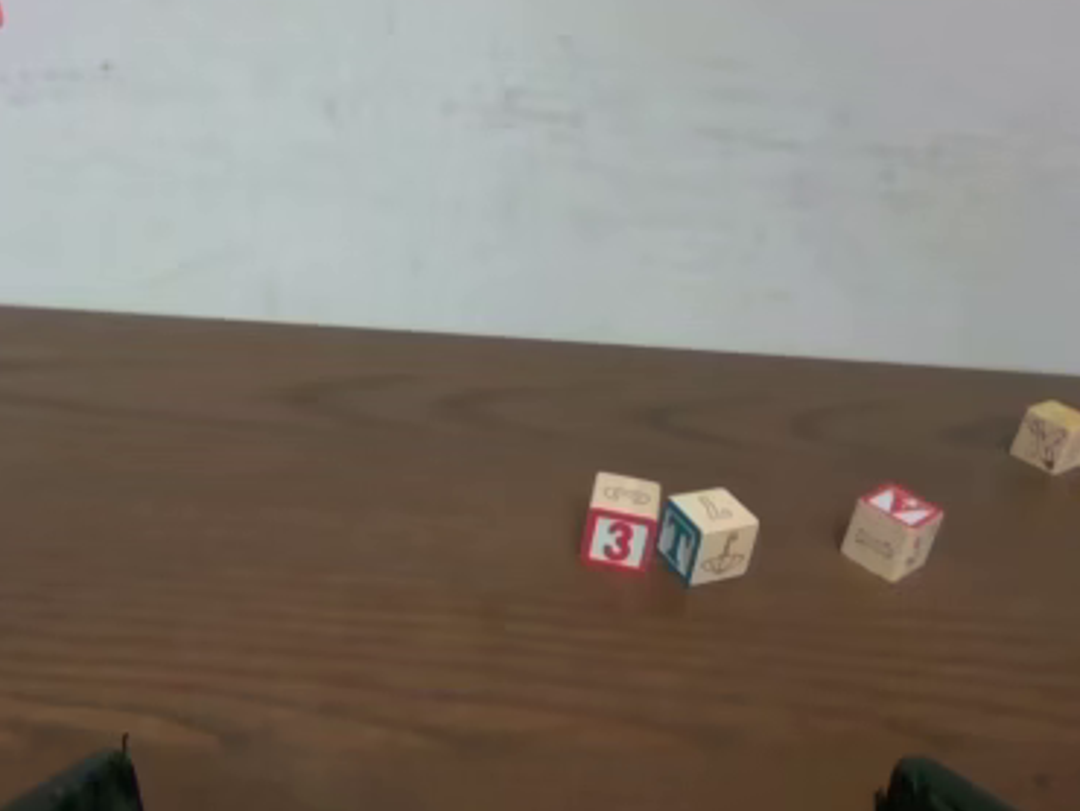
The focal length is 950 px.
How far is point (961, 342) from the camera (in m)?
0.651
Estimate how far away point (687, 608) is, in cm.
39.9
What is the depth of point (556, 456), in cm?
49.5
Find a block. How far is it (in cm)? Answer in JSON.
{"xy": [710, 526], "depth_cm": 40.0}
